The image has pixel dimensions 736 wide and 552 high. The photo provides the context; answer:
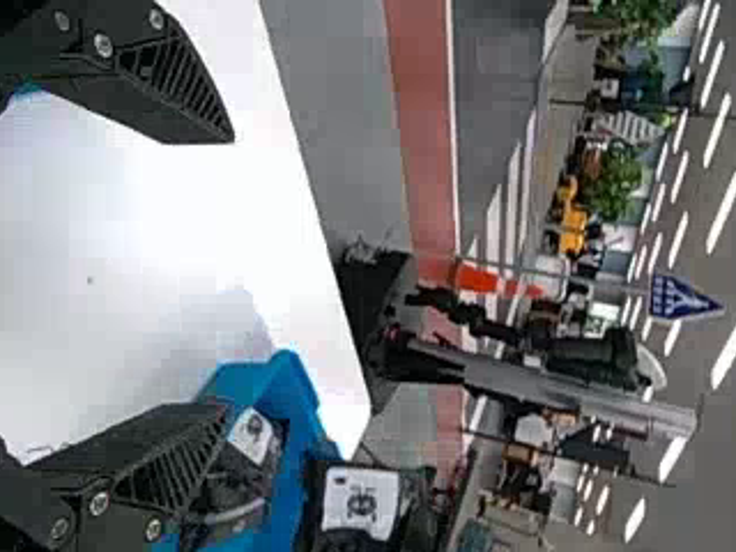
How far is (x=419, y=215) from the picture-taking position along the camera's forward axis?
10.765 feet

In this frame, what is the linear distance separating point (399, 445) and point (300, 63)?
290.9cm

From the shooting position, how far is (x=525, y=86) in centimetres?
564.3

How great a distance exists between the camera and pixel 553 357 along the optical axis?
187.7 centimetres

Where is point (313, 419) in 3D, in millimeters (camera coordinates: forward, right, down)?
(583, -61, 167)

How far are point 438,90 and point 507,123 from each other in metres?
2.18

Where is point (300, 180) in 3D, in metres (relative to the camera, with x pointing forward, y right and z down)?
(0.583, -0.077, -0.110)

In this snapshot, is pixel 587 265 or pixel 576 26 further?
pixel 587 265

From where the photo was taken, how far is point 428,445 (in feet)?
15.16

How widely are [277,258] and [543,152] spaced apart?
7810 mm

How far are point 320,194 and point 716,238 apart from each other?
21.595ft

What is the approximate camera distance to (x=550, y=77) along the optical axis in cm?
690.0

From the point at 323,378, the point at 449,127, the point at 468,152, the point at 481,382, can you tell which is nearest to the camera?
the point at 323,378

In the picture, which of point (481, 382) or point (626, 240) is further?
point (626, 240)

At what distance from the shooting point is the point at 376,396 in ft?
6.93

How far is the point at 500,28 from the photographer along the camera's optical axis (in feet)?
13.62

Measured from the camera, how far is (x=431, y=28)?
2873 millimetres

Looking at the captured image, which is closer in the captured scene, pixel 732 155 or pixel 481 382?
pixel 481 382

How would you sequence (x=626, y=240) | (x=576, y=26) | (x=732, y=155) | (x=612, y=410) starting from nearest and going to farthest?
(x=612, y=410)
(x=732, y=155)
(x=576, y=26)
(x=626, y=240)

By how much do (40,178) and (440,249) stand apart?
3588mm

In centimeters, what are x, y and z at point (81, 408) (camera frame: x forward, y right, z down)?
(38.6, -21.1, 9.8)

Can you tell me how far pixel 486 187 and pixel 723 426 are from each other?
3.52 meters

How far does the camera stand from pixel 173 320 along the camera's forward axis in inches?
17.66
